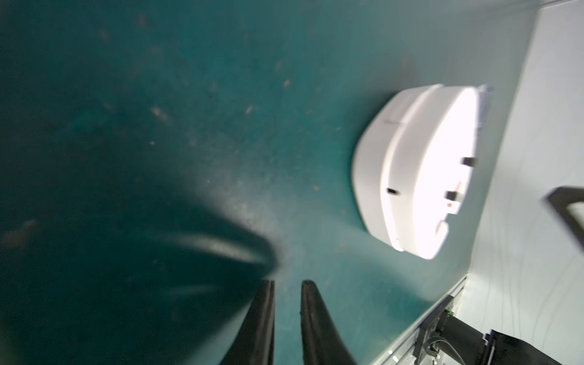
A string stretched from the alarm at (411,168) to pixel (516,173) would measure 67.6 centimeters.
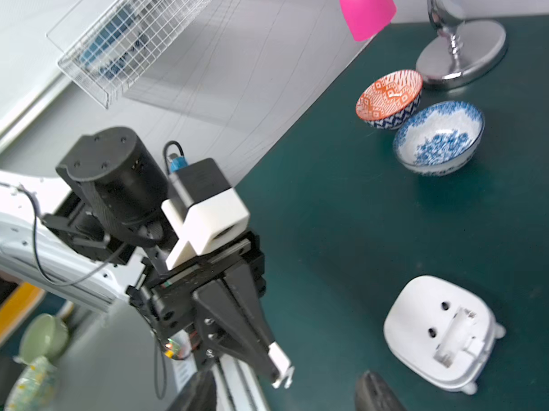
A string stretched from pixel (18,147) to the chrome stand at (461,47) would measure 88.2 centimeters.
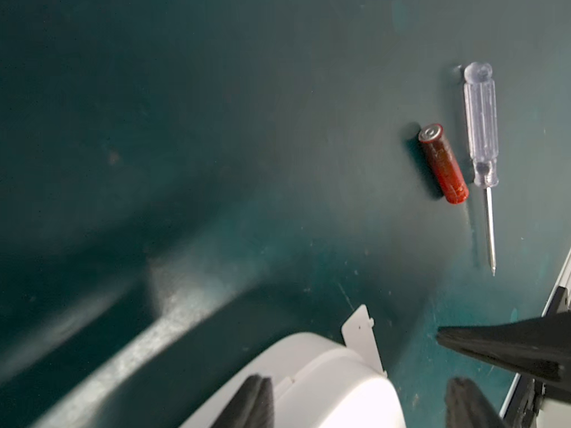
A string stretched from the alarm at (328,419) to the battery at (444,163) would measure 12.9 centimeters.
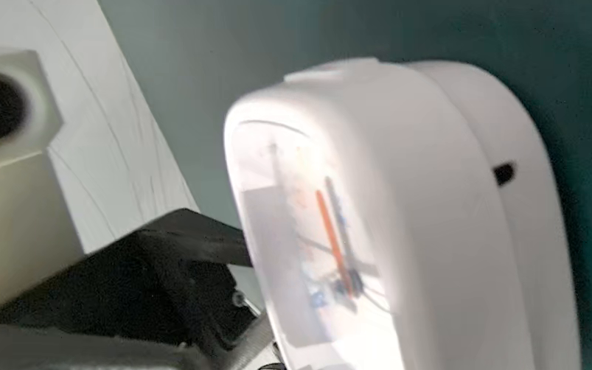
A string stretched from the alarm at (418,258) to pixel (460,90) would measure 3.3 centimeters.
